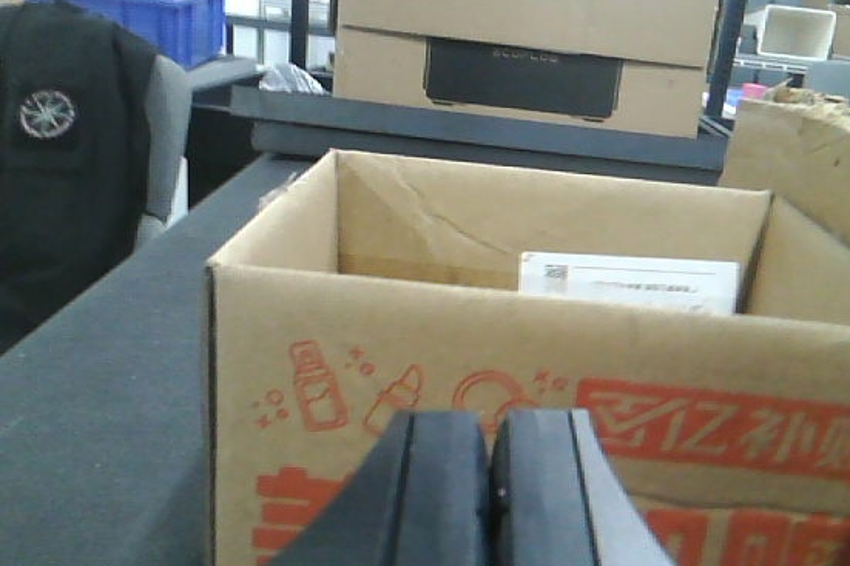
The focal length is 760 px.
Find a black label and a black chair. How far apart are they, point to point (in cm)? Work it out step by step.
Black label: at (523, 80), depth ≈ 93.5 cm
Black chair: at (62, 156), depth ≈ 95.4 cm
Difference in the image plane ≈ 57.6 cm
Depth difference = 95.4 - 93.5 = 1.9 cm
Total distance = √(difference in the image plane² + depth difference²) = √(57.6² + 1.9²) = 57.6 cm
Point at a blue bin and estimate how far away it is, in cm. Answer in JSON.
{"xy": [122, 8], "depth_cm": 127.6}
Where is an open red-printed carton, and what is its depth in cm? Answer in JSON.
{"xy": [742, 370], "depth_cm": 20.5}
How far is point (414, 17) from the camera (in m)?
0.91
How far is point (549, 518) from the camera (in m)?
0.08
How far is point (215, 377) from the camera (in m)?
0.21
